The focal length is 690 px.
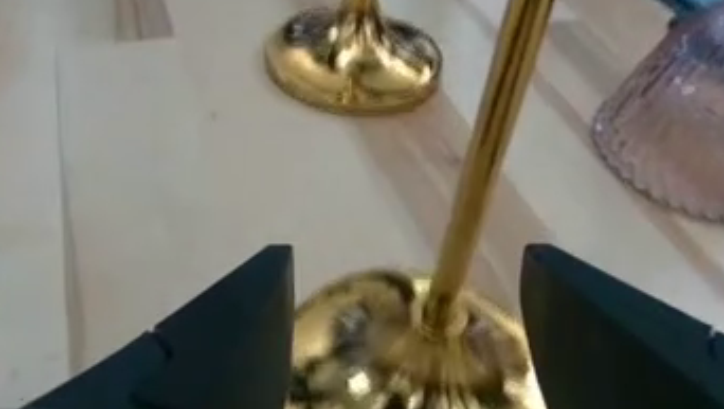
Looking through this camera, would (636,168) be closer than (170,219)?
No

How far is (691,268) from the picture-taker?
0.677 feet

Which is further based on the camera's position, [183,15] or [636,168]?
[183,15]

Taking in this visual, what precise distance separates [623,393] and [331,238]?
129 mm

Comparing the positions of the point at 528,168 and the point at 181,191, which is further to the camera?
the point at 528,168

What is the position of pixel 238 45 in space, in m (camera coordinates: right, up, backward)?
(-0.050, 0.064, -0.271)

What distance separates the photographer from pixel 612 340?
0.257 ft

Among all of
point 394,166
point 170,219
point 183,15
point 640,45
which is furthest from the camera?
point 640,45

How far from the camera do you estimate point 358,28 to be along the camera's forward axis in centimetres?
25.2

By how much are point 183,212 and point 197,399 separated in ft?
0.476

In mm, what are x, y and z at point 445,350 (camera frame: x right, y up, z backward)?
(18, -32, -153)

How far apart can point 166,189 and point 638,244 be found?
145mm

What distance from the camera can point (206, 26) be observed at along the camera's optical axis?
0.918 ft

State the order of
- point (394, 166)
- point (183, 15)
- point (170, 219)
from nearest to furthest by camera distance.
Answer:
point (170, 219) → point (394, 166) → point (183, 15)

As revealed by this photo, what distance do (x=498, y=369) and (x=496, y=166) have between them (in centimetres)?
6.2

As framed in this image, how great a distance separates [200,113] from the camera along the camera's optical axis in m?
0.236

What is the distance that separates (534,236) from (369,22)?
10.2 cm

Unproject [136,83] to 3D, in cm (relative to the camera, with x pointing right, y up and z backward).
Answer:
(-8.2, 4.4, -24.6)

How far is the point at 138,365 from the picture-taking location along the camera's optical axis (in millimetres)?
67

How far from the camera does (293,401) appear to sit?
0.152 m

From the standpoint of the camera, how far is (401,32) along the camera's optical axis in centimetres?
27.1

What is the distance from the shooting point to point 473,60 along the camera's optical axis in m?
0.281
